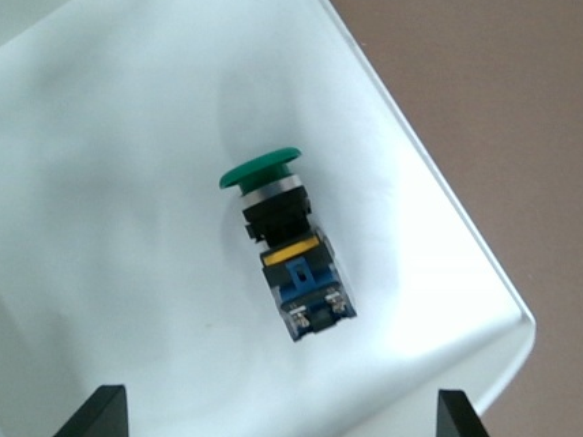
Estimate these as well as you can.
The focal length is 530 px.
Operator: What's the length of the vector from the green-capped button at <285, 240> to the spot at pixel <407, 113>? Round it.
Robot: Approximately 14 centimetres
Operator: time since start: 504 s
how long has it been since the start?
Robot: 504 s
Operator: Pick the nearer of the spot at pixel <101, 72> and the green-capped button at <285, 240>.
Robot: The green-capped button at <285, 240>
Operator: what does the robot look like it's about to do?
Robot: pick up the push button
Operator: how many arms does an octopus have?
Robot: eight arms
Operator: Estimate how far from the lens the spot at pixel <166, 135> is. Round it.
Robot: Approximately 26 centimetres
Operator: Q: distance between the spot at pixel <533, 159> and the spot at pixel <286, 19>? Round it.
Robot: Approximately 17 centimetres
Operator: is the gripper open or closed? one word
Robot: open
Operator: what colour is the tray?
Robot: white
